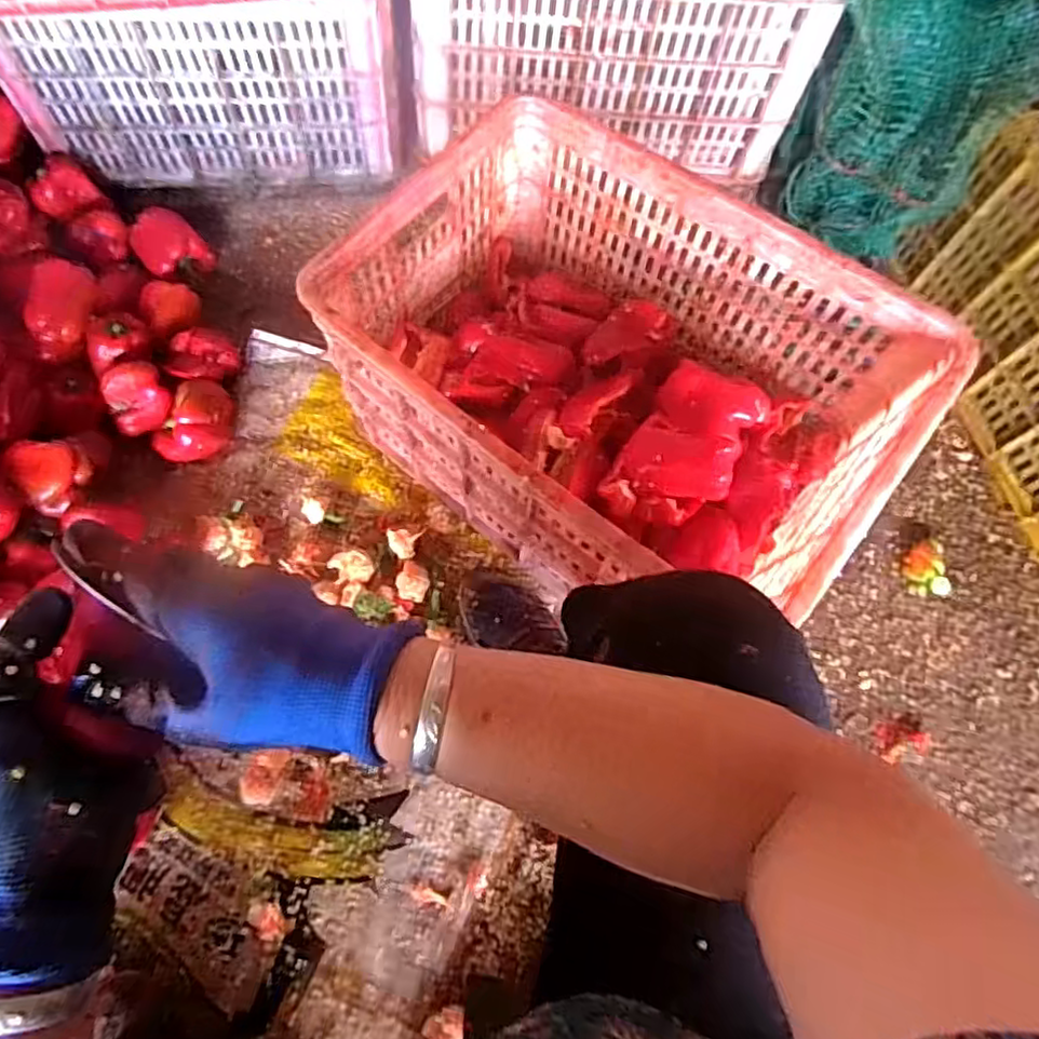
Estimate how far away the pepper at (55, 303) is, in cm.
85.9
